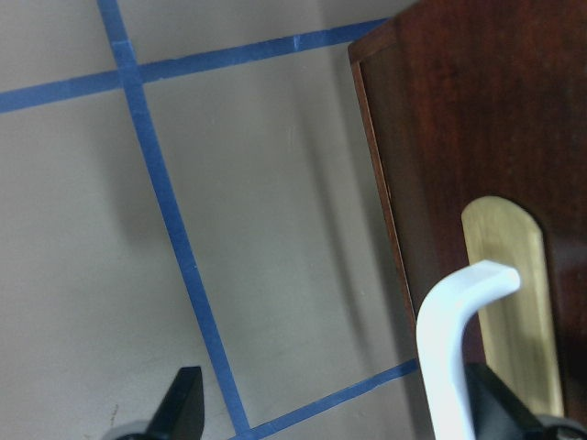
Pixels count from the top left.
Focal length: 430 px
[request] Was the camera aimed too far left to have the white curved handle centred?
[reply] Yes.
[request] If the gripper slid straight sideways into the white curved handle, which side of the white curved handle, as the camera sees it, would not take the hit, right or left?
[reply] Right.
